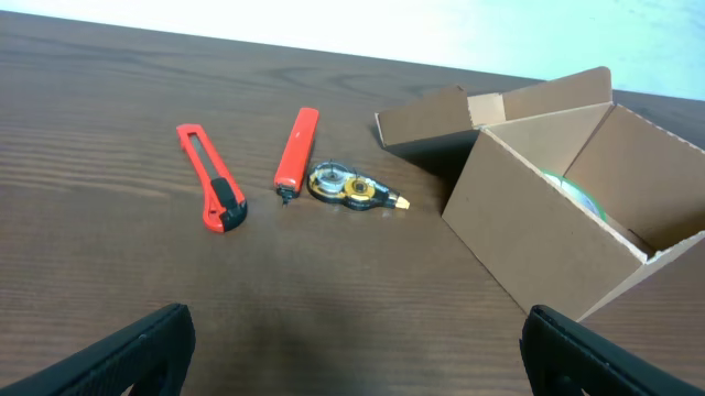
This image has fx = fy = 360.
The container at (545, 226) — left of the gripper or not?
No

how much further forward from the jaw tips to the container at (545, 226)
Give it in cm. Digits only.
13.6

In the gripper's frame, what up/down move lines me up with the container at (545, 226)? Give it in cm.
4.9 down

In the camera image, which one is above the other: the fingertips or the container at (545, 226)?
The container at (545, 226)

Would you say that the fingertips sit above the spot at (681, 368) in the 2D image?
Yes

